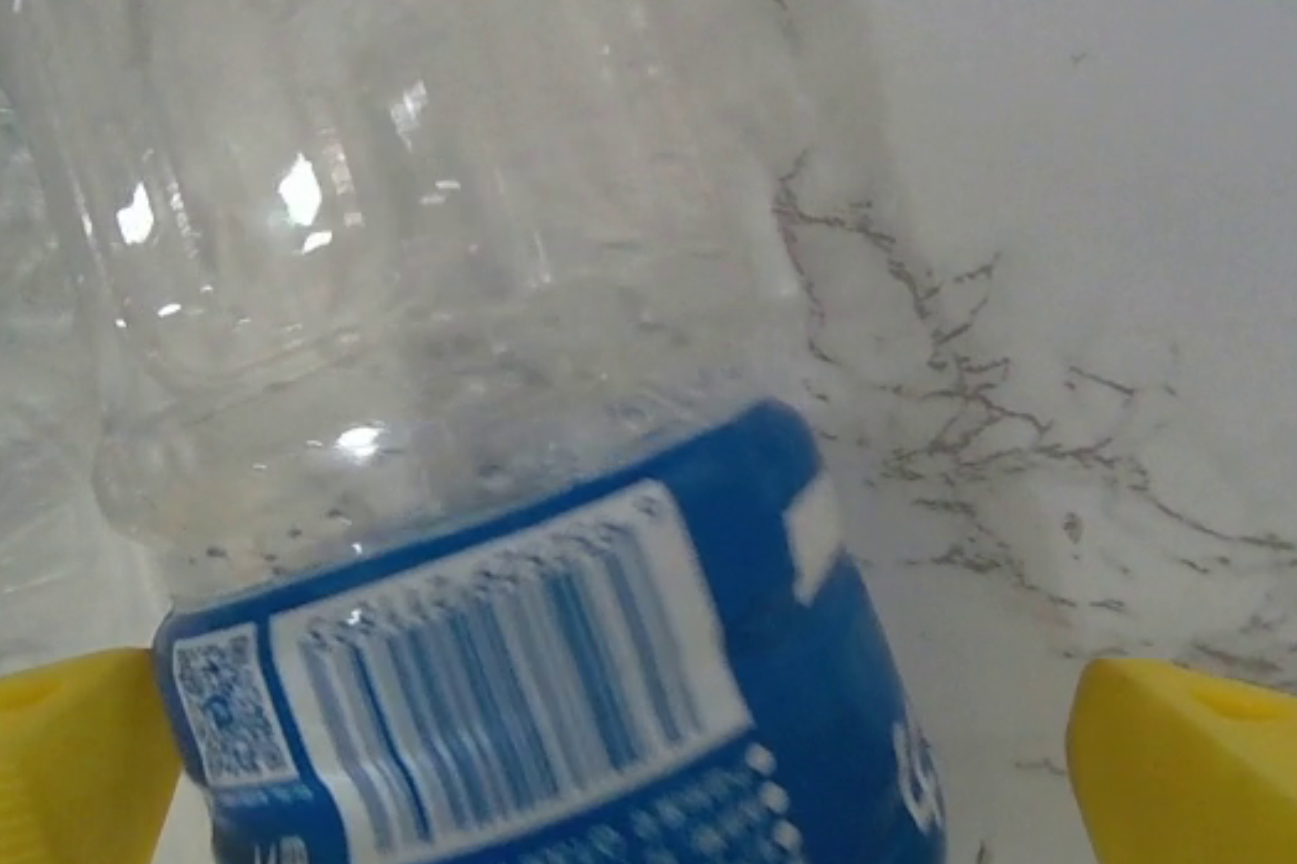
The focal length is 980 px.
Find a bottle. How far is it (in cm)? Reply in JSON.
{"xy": [523, 637], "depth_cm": 6.7}
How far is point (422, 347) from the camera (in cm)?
13.0
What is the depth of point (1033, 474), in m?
0.120
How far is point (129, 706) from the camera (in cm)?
8.5
